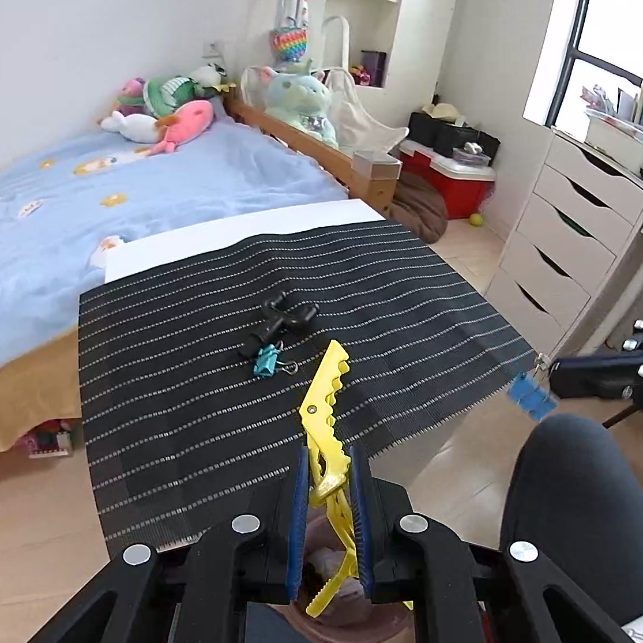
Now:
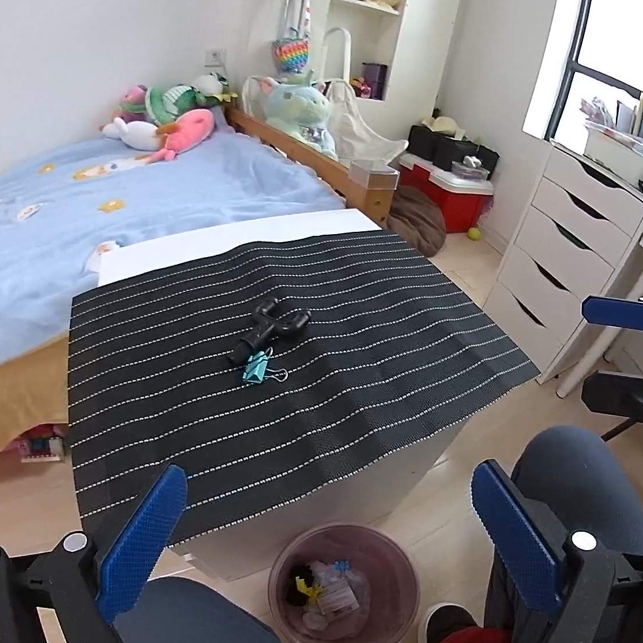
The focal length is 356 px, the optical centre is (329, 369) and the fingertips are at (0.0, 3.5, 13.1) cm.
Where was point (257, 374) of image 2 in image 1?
[268, 367]
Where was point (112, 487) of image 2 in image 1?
[129, 482]
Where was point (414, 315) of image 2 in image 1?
[419, 305]
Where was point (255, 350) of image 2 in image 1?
[265, 343]
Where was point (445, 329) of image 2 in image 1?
[450, 319]
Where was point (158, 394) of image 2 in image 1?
[171, 389]
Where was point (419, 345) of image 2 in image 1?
[425, 335]
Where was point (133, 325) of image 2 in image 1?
[142, 321]
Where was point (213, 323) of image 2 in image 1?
[222, 317]
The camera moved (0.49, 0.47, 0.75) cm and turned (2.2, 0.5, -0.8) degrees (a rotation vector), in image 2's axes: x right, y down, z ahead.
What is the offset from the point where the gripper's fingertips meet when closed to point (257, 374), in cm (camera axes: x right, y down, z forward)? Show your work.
Same point in image 1: (268, 367)
Lens distortion: small
Without the rotation = (268, 367) rotated by (-2.2, -0.5, 0.8) degrees = (265, 380)
Shift in x = 265 − 257 = 8 px, too small to triangulate
Depth by eye ≈ 27.4 cm
Right of the camera = (x − centre x) × depth ÷ focal length = (257 − 329) × 27.4 ÷ 356 = -5.5 cm
Down from the camera = (y − centre y) × depth ÷ focal length = (374 − 369) × 27.4 ÷ 356 = 0.4 cm
From the fingertips = (right, down, depth) − fingertips = (-5.5, 0.4, 27.4) − (0.0, 3.5, 13.1) = (-5.5, -3.1, 14.3) cm
Between the fingers? no
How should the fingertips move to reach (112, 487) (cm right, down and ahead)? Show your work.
Same point in image 1: (129, 482)
Lens distortion: too large to triangulate
Depth by eye ≈ 20.4 cm
Right of the camera ≈ -15.1 cm
Down from the camera ≈ 8.2 cm
From the fingertips = (right, down, depth) − fingertips = (-15.1, 8.2, 20.4) − (0.0, 3.5, 13.1) = (-15.1, 4.7, 7.3) cm
Between the fingers? no
